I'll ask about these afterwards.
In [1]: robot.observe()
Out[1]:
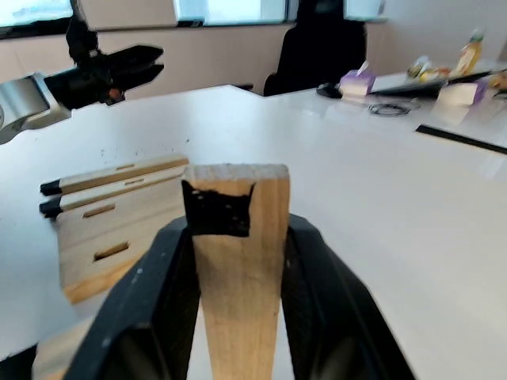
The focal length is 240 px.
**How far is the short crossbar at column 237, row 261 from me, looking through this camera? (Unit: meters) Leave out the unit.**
0.078

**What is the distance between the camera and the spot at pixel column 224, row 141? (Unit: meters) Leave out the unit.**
0.557

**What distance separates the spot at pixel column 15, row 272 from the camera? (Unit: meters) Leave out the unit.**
0.275

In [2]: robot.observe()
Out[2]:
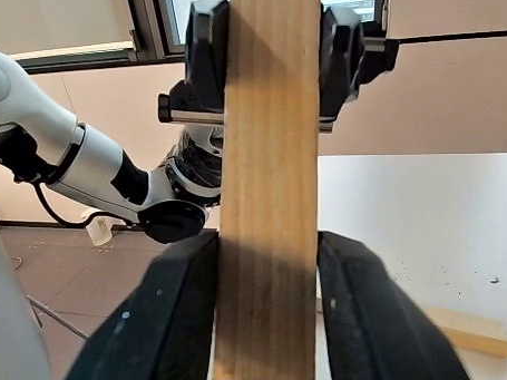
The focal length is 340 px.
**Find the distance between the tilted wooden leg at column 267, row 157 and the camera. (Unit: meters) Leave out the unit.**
0.104

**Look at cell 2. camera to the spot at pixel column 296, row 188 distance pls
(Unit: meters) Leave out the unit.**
0.100

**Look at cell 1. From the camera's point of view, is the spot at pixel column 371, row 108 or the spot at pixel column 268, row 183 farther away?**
spot at pixel column 371, row 108

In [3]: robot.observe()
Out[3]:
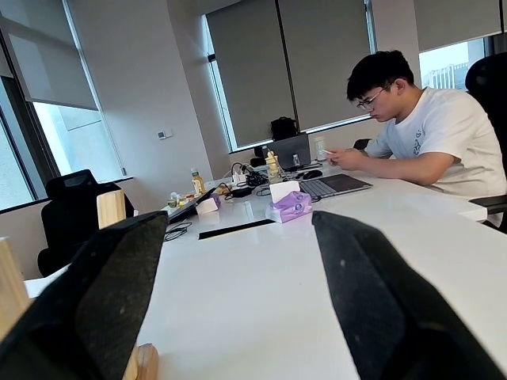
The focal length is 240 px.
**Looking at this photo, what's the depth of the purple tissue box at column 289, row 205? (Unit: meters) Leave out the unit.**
0.711

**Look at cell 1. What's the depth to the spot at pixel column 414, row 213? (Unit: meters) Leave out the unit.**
0.337

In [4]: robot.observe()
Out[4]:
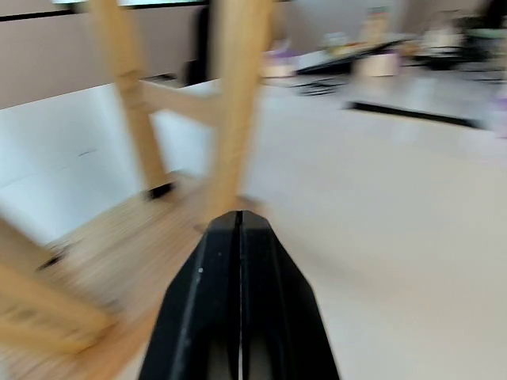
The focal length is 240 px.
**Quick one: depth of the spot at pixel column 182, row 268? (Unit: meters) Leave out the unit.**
0.069

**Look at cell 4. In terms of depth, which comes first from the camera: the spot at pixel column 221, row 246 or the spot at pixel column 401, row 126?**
spot at pixel column 221, row 246

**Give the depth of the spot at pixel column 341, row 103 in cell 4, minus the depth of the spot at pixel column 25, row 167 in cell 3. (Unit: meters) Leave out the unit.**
-1.204

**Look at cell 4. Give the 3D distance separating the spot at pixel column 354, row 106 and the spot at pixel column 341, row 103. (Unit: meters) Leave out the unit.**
0.035

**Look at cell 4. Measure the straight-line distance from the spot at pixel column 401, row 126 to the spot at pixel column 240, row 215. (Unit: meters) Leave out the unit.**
0.487

